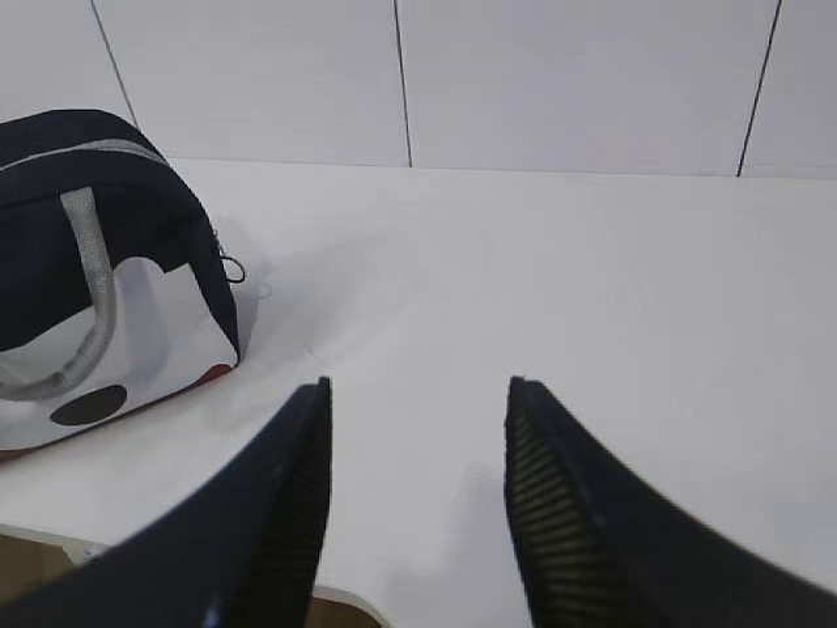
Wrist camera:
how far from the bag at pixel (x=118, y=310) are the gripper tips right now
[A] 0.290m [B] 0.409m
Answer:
[B]
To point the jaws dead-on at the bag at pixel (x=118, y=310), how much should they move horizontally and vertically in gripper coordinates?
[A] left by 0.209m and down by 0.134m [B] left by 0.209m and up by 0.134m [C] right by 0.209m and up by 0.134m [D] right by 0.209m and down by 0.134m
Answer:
[A]
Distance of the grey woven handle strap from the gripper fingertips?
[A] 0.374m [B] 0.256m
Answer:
[A]
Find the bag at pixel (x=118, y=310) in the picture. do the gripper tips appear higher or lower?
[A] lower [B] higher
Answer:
[A]
